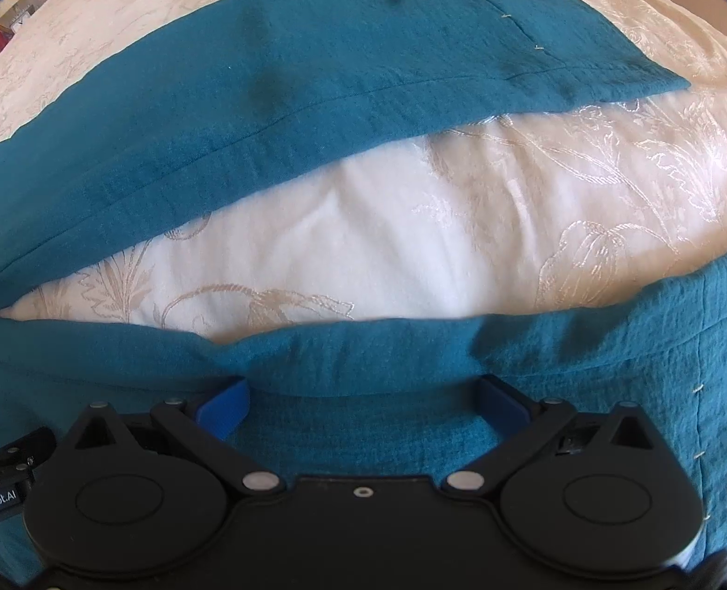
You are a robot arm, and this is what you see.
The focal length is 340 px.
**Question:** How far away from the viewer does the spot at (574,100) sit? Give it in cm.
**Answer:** Around 15.2 cm

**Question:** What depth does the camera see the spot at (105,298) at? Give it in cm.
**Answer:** Around 13.4 cm

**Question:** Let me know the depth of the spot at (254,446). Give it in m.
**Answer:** Around 0.117 m

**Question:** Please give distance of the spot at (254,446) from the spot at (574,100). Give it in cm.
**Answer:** Around 23.8 cm

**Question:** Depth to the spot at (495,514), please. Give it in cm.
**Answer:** Around 4.7 cm

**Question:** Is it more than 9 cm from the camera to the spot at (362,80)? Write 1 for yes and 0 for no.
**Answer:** 1

